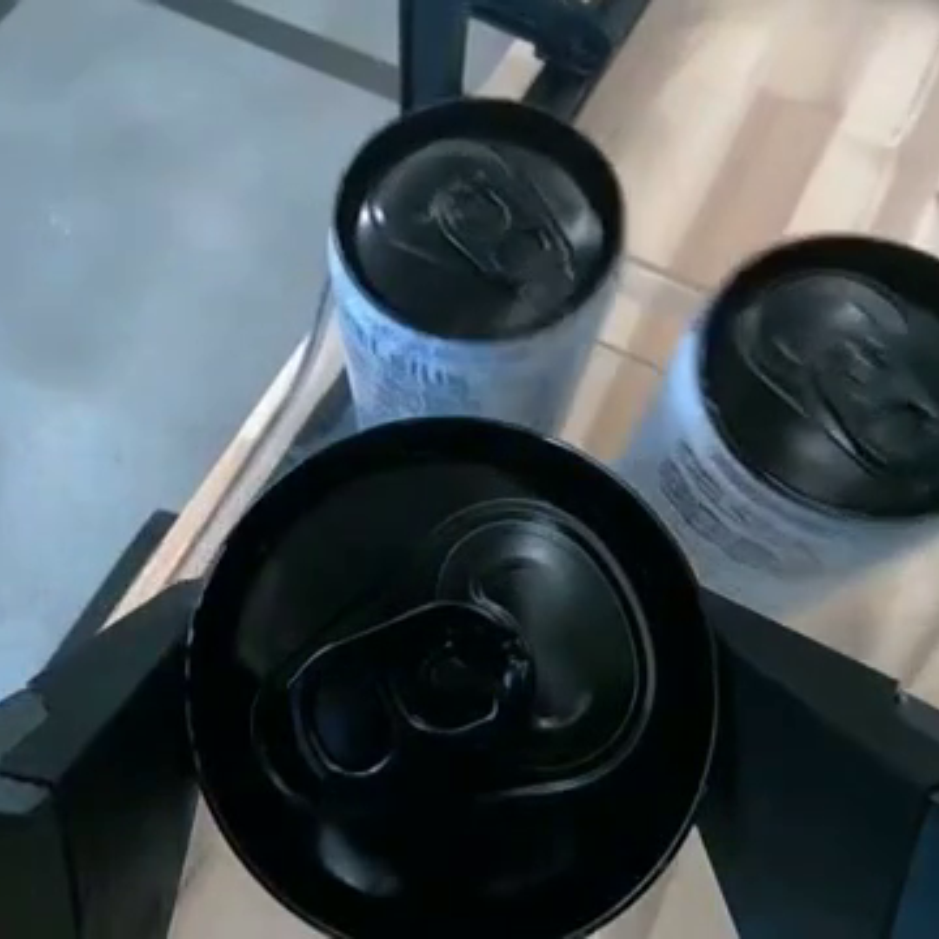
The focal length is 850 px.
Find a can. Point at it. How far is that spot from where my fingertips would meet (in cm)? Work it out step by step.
Where the fingertips would meet: pixel (449, 624), depth ≈ 11.0 cm
Can: pixel (478, 236), depth ≈ 15.8 cm
Forward = object depth - fingertip depth = 15.8 - 11.0 = 4.8 cm
Right of the fingertips ≈ 1.0 cm
Down from the fingertips ≈ -6.4 cm
Straight-line distance = √(forward² + right² + down²) = √(4.8² + 1.0² + (-6.4)²) = 8.1 cm
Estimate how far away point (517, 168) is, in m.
0.162
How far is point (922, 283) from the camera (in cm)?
14.8
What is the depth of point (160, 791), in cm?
8.0
